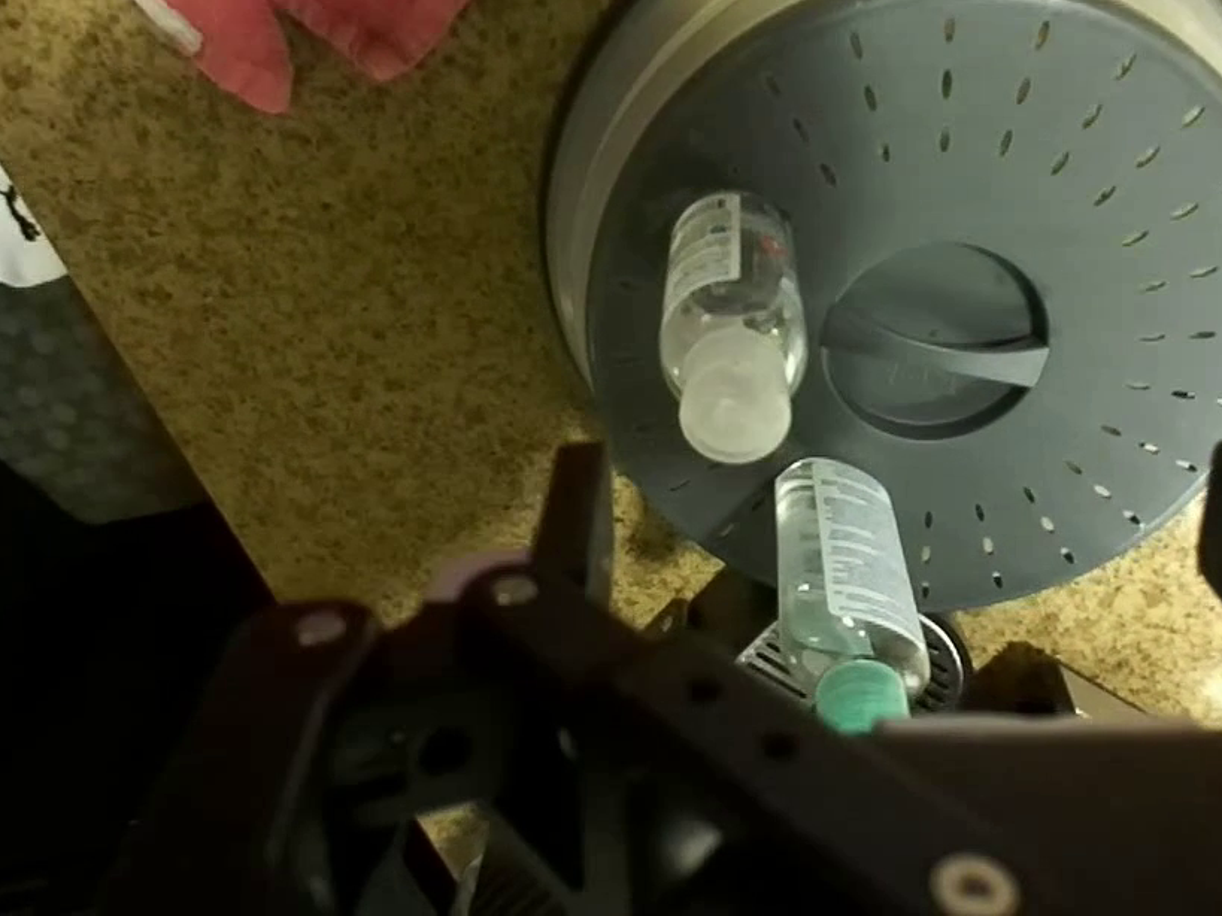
### will need to grip the cap at (734, 403), how wide is it
(in cm) Roughly is fine. Don't use digits.
two centimetres

### What's the camera's distance to the cap at (734, 403)? (in cm) Roughly is fine. Don't use digits.
twenty-three centimetres

### the depth at the labelled bottle at (734, 306)? (in cm) Roughly is fine. Don't use digits.
twenty-four centimetres

